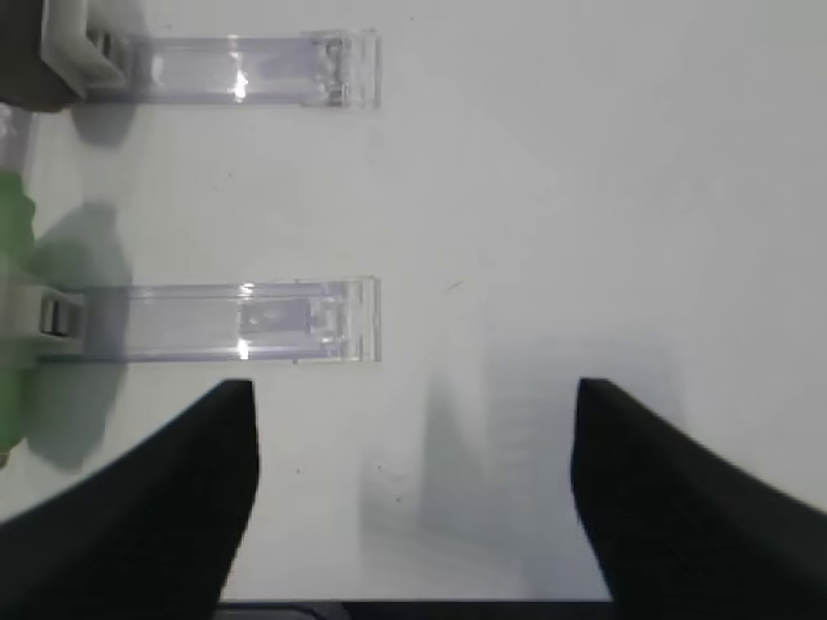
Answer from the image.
The distance separating the green lettuce leaf at (x=12, y=398) from the fingertips is 0.208 m.
